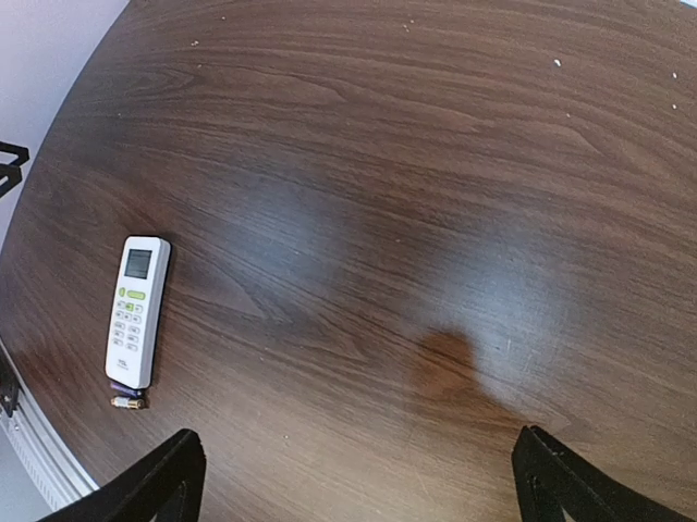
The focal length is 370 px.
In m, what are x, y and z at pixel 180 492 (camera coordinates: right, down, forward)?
(-0.044, 0.060, 0.074)

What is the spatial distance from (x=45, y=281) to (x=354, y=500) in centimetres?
47.6

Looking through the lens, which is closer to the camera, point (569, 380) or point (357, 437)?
point (569, 380)

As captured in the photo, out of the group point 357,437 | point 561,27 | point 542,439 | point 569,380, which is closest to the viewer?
point 542,439

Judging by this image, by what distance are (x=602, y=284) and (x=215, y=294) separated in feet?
0.935

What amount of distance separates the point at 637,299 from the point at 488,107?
17.5 cm

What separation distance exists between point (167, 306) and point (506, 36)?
1.247 feet

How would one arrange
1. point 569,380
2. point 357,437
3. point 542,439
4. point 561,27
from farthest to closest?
point 561,27
point 357,437
point 569,380
point 542,439

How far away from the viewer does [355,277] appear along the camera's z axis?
0.251 m

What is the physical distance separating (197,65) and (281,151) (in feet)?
0.661

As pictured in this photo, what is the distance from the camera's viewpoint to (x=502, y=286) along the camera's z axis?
0.221 metres

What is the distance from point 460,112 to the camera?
0.842 ft

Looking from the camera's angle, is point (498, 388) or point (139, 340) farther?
point (139, 340)

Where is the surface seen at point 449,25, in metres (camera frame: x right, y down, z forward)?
(0.086, -0.209, 0.279)

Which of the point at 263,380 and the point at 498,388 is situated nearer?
the point at 498,388

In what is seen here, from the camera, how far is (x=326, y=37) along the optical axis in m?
0.316

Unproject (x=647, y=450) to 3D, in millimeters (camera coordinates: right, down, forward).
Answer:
(192, 126, 165)

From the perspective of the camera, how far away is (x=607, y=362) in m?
0.189

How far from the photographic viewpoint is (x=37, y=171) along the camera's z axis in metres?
0.472

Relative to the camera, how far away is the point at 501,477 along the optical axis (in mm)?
193

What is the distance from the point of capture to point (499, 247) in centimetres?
22.7

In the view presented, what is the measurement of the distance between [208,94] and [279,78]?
3.49 inches

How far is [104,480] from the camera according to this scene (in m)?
0.284
